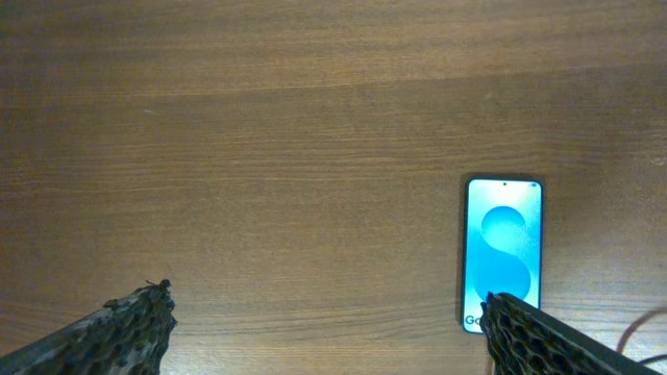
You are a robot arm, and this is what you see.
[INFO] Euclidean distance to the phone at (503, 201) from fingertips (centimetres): 30.4
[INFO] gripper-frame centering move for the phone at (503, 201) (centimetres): right: 17.3 / down: 9.2
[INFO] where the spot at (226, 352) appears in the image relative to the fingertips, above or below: below
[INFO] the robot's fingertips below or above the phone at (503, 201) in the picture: below
